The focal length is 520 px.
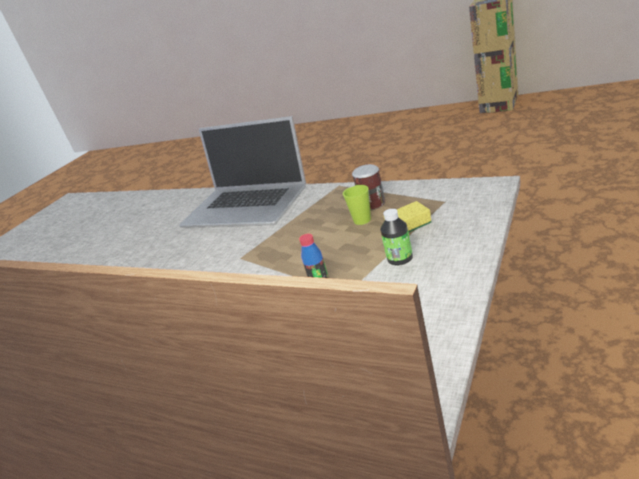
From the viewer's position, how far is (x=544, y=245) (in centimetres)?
235.2

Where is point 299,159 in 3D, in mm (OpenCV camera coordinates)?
(-63, -257, 1674)

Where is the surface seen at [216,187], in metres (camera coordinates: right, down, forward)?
(-0.366, -0.185, 1.852)

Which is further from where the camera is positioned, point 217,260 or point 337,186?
point 337,186

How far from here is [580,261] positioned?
219.9 centimetres

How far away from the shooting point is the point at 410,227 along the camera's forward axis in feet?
4.29

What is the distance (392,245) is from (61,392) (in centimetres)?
79.7

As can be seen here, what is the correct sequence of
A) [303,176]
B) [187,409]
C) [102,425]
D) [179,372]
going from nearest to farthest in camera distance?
[179,372] < [187,409] < [102,425] < [303,176]

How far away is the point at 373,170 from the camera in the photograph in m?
1.42

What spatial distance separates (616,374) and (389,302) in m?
1.45

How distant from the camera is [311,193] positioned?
1658 mm

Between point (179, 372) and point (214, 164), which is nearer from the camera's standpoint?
point (179, 372)

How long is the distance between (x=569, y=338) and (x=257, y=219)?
1.19 metres

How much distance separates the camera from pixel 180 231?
166.5 cm

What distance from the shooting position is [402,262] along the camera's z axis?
1.20 meters

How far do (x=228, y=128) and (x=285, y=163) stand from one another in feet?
0.75

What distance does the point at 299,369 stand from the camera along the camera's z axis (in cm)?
73.6
